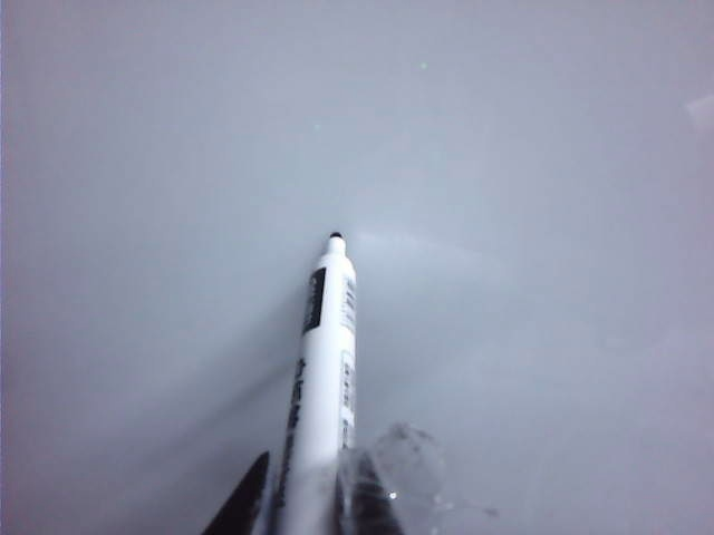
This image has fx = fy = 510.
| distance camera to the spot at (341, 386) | 11.8 cm. |
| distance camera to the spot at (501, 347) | 16.1 cm. |
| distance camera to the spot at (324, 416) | 10.6 cm. |
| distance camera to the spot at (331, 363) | 12.0 cm. |
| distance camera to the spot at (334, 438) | 10.3 cm. |
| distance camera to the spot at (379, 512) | 8.2 cm. |
